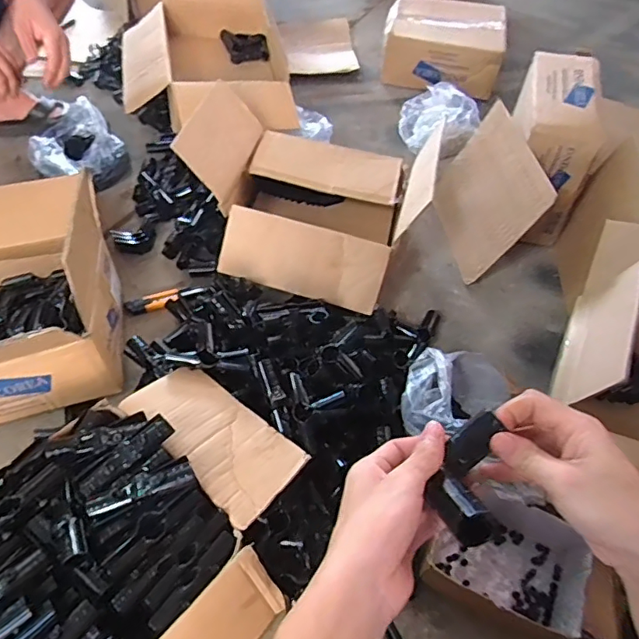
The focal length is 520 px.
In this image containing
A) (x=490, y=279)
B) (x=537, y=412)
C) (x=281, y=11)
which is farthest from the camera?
(x=281, y=11)

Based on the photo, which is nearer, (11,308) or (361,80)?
(11,308)

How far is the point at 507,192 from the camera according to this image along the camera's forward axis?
3.582 feet

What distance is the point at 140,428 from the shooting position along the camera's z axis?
0.725 metres

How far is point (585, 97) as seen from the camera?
3.520 ft

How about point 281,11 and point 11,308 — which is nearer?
point 11,308

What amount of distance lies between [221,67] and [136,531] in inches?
49.00

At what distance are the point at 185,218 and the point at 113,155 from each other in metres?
0.273

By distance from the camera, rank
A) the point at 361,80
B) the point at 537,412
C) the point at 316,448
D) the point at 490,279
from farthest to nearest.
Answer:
1. the point at 361,80
2. the point at 490,279
3. the point at 316,448
4. the point at 537,412

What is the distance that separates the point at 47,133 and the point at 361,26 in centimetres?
114.4

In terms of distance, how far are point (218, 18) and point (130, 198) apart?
0.597 m

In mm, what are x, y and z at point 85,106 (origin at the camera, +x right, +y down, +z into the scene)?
(-533, -485, 1218)

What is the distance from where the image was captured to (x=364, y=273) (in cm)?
99.4

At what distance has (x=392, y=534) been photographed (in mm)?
320

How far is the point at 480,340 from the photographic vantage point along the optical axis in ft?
3.349

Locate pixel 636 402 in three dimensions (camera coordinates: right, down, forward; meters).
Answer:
(0.556, 0.146, 0.907)

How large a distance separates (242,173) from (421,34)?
2.663 ft

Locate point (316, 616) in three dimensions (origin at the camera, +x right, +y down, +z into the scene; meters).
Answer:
(-0.002, 0.169, 0.294)

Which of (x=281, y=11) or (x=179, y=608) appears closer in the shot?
(x=179, y=608)

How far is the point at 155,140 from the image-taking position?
1375 mm

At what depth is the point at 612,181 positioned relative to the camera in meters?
1.047

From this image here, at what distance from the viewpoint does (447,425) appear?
0.774 m

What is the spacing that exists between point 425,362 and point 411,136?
70.9 cm
